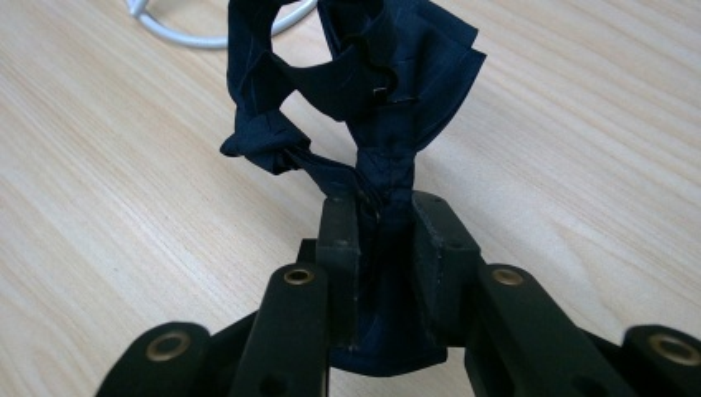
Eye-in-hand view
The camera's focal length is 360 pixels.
(1) Depth to the spot at pixel <311, 162>, please. (in cm) Roughly is fine.
Solution: 10 centimetres
(2) Camera-to-dark navy fabric scrunchie at <364, 91> range in cm? Roughly is fine.
Solution: 9 centimetres
(3) The dark navy fabric scrunchie at <364, 91> is how far from the spot at pixel <668, 88> in cm? Roughly is fine.
Solution: 16 centimetres
